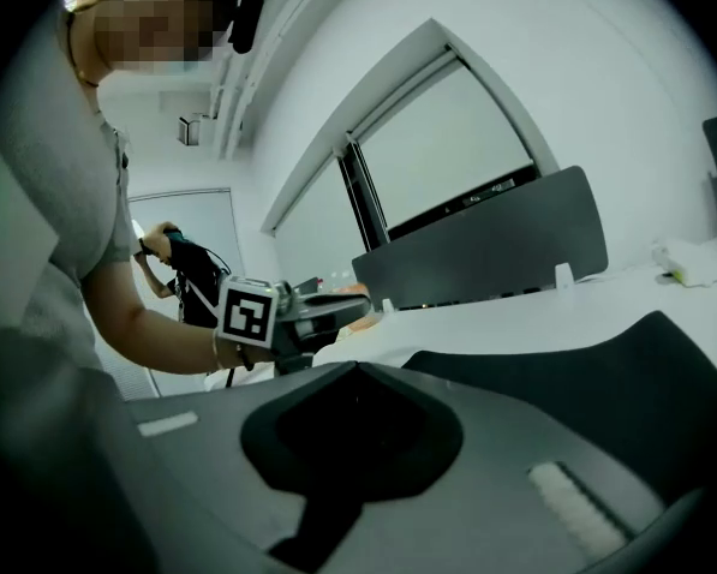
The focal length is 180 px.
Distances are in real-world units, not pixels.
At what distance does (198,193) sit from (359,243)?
1.788 meters

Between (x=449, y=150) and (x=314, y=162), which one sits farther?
(x=314, y=162)

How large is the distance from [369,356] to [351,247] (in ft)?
2.585

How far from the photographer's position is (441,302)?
0.538 metres

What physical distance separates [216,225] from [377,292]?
1.778 m

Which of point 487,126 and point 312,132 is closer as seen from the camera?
point 487,126

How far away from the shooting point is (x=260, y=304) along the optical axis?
18.4cm

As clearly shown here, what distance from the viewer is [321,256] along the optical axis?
1.327 m

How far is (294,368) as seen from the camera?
0.222m

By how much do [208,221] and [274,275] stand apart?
87.8cm

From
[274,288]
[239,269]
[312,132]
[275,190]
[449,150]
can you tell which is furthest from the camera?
[239,269]

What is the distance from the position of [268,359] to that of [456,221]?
0.513 m

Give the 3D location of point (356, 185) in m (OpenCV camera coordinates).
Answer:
(-0.015, -0.595, 0.971)

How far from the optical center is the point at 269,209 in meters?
1.530

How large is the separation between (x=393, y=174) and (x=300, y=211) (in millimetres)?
896

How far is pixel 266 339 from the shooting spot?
0.189 meters

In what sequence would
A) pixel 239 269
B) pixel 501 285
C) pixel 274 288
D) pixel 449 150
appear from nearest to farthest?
pixel 274 288 < pixel 501 285 < pixel 449 150 < pixel 239 269

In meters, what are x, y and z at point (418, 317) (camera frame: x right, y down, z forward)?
(0.183, 0.095, 0.539)

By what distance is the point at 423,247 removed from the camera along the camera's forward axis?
527mm

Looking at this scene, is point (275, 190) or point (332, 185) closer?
point (332, 185)

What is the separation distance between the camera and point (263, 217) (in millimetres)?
1676

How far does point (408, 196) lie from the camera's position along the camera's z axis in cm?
76.3

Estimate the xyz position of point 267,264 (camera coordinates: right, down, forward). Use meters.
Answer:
(-0.972, -0.228, 1.804)
